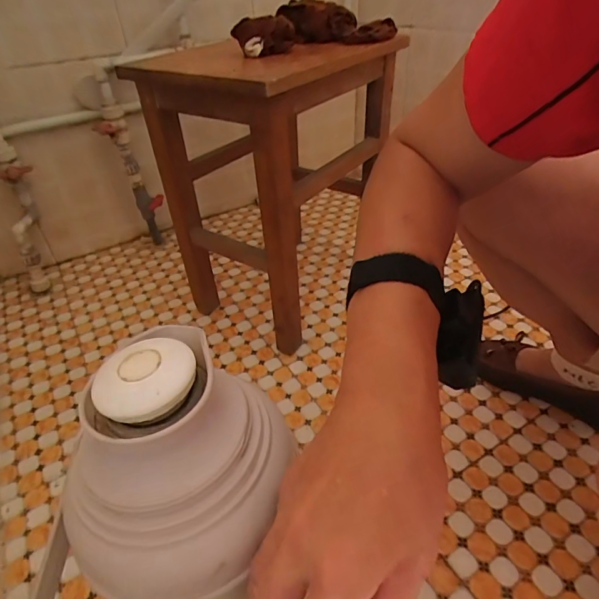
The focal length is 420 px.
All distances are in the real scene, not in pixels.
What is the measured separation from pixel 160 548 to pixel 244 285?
0.713m

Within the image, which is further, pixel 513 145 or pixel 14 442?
pixel 14 442

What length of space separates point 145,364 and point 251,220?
0.925m

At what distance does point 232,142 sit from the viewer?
70.8cm

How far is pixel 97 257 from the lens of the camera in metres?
0.992

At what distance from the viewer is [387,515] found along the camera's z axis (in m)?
0.184

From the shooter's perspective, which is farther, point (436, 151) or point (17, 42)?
point (17, 42)

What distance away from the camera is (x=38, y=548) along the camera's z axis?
1.676 feet

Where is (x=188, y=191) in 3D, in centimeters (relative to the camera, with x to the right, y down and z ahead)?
(-19.4, -18.9, 72.7)

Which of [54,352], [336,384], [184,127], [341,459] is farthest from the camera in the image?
[54,352]

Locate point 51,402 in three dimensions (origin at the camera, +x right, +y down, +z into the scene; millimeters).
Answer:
(-410, 171, 689)

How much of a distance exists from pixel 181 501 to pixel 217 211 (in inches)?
38.62

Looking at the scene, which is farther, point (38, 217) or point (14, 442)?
point (38, 217)

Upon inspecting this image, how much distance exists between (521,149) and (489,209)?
129mm

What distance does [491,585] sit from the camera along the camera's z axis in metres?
0.450

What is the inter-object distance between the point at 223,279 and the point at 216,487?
728 mm

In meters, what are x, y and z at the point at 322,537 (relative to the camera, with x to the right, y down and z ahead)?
(0.010, 0.105, 0.184)

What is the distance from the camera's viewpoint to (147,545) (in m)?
0.213

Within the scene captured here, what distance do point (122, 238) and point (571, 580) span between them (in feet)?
3.402

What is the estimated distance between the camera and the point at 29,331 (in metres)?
0.815

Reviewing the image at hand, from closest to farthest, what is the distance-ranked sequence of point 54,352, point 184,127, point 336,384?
point 184,127, point 336,384, point 54,352

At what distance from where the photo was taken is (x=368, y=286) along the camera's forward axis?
0.261 m

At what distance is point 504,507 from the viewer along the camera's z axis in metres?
0.515
